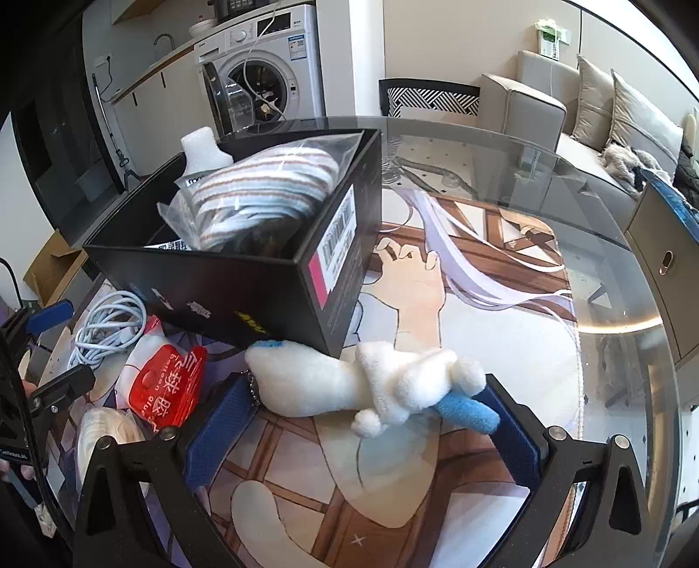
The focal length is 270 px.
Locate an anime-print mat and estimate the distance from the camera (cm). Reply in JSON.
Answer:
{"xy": [459, 328], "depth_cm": 13.7}

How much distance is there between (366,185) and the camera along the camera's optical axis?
12.4 cm

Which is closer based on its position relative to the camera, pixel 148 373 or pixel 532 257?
pixel 148 373

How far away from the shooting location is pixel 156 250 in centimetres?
8.0

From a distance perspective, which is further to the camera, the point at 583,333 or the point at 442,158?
the point at 442,158

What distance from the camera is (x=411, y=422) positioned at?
109mm

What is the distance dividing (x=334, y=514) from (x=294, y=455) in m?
0.032

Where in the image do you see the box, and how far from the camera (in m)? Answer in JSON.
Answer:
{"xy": [245, 284], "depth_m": 0.080}

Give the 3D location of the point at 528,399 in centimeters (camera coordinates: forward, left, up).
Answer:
(10.9, -8.3, -4.8)

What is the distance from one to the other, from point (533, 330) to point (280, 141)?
0.644 ft

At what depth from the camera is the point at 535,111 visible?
46.8 centimetres

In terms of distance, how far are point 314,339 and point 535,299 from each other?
0.448ft

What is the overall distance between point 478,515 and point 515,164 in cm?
46.7

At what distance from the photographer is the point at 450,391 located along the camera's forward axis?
3.45 inches

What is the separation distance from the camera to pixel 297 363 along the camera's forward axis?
98mm

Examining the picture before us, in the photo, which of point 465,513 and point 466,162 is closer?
point 465,513

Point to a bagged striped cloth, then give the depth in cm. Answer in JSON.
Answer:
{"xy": [267, 192], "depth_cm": 7.4}

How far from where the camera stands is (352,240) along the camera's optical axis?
11.7cm

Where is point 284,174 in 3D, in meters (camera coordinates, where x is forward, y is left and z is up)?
(0.074, 0.024, 0.040)

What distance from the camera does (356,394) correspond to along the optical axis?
97 mm
